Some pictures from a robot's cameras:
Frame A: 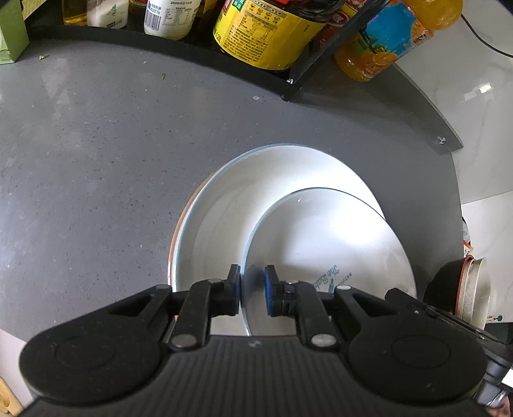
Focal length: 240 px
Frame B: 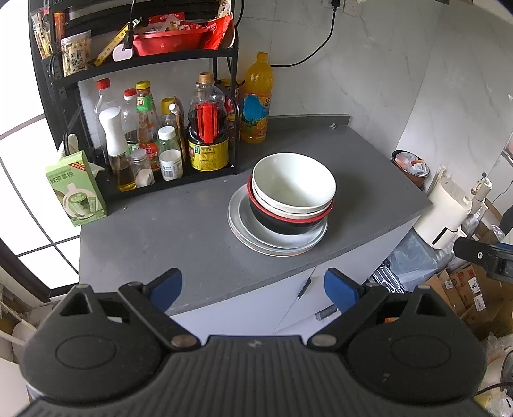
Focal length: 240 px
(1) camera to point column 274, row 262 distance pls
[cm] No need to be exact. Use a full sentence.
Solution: The picture puts point column 274, row 262 at a depth of 44 cm.
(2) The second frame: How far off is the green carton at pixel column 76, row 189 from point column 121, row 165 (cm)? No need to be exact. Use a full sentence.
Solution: Point column 121, row 165 and the green carton at pixel column 76, row 189 sit about 12 cm from each other.
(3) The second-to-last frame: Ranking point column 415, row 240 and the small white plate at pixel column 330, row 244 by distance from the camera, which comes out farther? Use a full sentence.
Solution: Ranking point column 415, row 240 and the small white plate at pixel column 330, row 244 by depth, the farther comes out as point column 415, row 240.
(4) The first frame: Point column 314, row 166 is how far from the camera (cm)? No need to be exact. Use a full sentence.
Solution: The z-distance from the camera to point column 314, row 166 is 19 cm.
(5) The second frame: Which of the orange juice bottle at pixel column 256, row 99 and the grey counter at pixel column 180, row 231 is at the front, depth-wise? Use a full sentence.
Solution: Of the grey counter at pixel column 180, row 231 and the orange juice bottle at pixel column 256, row 99, the one nearer the lens is the grey counter.
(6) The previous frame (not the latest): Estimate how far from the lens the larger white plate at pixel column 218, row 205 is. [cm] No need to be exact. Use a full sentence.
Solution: Relative to the camera, the larger white plate at pixel column 218, row 205 sits at a depth of 16 cm.
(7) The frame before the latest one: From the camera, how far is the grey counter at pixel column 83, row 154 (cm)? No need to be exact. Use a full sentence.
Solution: The grey counter at pixel column 83, row 154 sits 15 cm from the camera.
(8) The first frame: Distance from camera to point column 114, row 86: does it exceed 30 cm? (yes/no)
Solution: no
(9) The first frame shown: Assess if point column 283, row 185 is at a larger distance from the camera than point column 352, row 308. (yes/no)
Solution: yes
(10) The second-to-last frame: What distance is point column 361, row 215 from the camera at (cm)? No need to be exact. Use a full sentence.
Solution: The distance from the camera to point column 361, row 215 is 19 cm.
